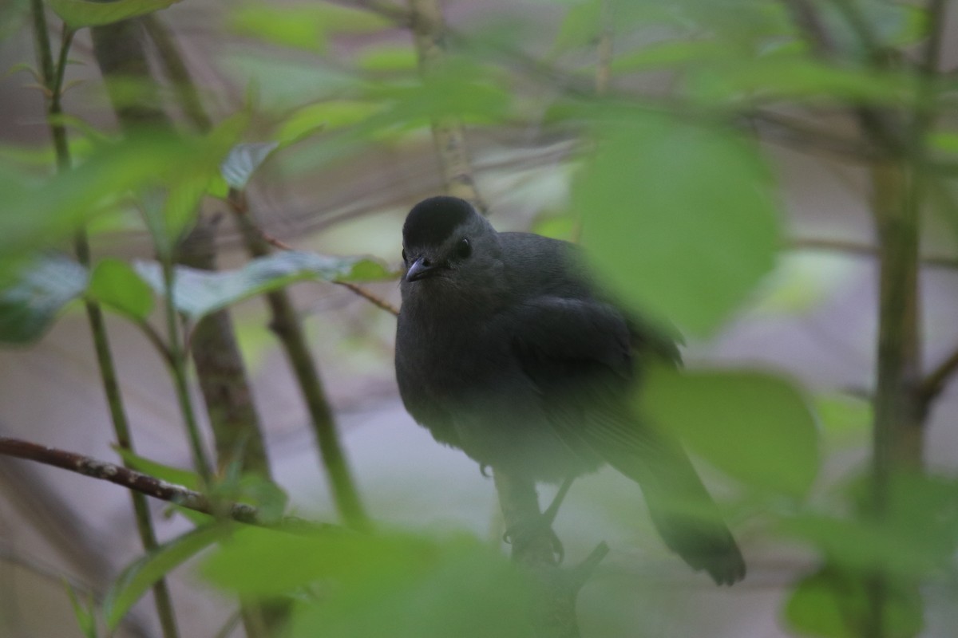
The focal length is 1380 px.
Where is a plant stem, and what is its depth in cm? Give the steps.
Location: (306, 378)
Edges: (238, 191), (361, 527)
Size in the image = √((361 - 238)² + (527 - 191)²) = 358 px
Actual size ≈ 13.2 cm
Depth = focal length × actual size / size in the image = 1380 × 13.2 / 358 = 50.9 cm
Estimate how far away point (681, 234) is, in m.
0.252
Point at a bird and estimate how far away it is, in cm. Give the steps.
Location: (541, 370)
Edges: (403, 233), (742, 571)
Size in the image = √((742 - 403)² + (571 - 233)²) = 479 px
Actual size ≈ 18.0 cm
Depth = focal length × actual size / size in the image = 1380 × 18.0 / 479 = 51.9 cm
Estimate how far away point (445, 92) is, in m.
0.275
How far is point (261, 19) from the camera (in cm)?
47.2
